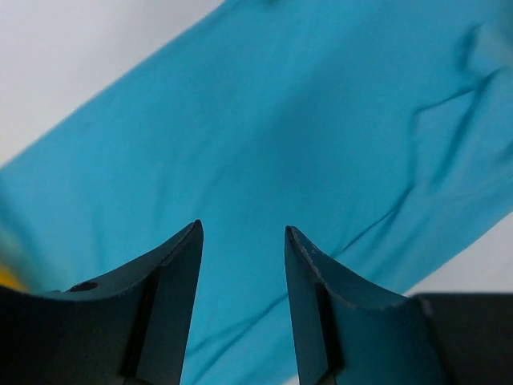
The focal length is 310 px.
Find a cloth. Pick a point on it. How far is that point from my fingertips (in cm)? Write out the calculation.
Where the fingertips would meet: pixel (242, 231), depth ≈ 14.9 cm
Cloth: pixel (304, 127), depth ≈ 30.6 cm
Forward = object depth - fingertip depth = 30.6 - 14.9 = 15.7 cm
Right of the fingertips ≈ 5.4 cm
Down from the fingertips ≈ -8.3 cm
Straight-line distance = √(forward² + right² + down²) = √(15.7² + 5.4² + (-8.3)²) = 18.6 cm
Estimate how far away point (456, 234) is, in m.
0.324
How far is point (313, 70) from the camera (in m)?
0.306
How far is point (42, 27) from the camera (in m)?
0.276
